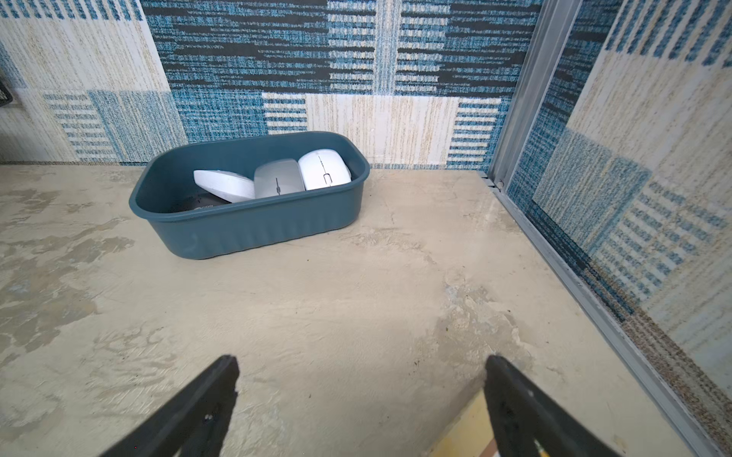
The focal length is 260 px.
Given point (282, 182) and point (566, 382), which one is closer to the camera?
point (566, 382)

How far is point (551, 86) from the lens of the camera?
38.2cm

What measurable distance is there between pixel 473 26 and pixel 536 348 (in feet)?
1.328

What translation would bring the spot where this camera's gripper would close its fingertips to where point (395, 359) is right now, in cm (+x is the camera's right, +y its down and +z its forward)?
(2.6, 4.9, 11.0)

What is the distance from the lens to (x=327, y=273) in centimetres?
27.3

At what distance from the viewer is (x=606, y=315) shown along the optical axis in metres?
0.299

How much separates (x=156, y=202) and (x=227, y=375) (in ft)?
0.920

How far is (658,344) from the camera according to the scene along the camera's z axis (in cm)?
25.1

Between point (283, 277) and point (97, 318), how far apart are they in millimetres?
158

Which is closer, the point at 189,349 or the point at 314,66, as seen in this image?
the point at 189,349

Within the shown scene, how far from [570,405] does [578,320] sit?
3.25 inches

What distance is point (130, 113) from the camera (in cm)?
42.7

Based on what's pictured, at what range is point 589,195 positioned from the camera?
324 millimetres

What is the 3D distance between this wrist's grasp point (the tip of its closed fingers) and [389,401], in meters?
0.111

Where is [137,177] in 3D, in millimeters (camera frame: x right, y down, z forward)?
(-359, -73, 410)

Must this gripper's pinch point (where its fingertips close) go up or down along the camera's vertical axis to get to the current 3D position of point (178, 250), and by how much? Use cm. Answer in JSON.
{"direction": "up", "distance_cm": 2.7}

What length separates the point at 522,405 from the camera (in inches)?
2.93

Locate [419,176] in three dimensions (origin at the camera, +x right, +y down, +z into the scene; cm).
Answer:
(9.8, -8.0, 44.0)

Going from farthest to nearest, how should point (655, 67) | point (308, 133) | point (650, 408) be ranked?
point (308, 133)
point (655, 67)
point (650, 408)

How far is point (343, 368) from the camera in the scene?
0.653 feet

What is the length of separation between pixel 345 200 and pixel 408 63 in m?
0.252

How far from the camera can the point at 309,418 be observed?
174 millimetres

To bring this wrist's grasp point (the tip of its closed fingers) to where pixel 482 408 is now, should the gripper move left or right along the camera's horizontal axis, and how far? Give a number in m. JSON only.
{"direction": "right", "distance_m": 0.079}

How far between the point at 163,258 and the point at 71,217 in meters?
0.169

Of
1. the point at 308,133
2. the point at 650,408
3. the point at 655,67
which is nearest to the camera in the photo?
the point at 650,408

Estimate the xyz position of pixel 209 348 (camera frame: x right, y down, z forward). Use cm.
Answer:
(-12.4, 9.2, 20.8)

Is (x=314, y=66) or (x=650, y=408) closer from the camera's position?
(x=650, y=408)
